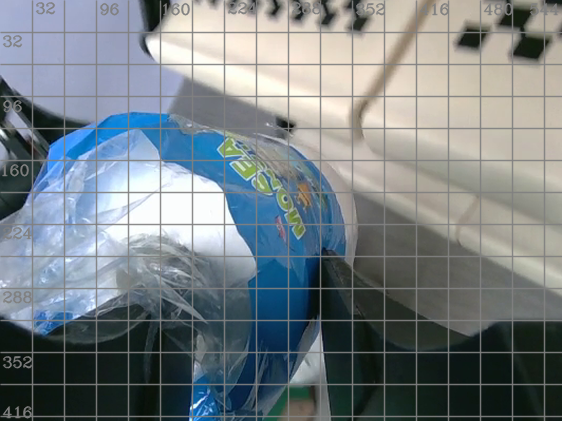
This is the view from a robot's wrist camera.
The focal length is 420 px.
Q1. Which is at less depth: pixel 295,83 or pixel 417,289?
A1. pixel 295,83

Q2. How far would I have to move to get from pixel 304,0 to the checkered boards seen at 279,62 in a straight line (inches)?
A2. 1.8 inches

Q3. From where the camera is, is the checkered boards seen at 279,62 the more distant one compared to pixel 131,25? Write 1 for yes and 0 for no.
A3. 0

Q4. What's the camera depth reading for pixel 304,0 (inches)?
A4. 10.0 inches

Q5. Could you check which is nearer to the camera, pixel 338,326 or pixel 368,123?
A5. pixel 338,326

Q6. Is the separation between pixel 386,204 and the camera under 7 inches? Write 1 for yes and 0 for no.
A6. 0

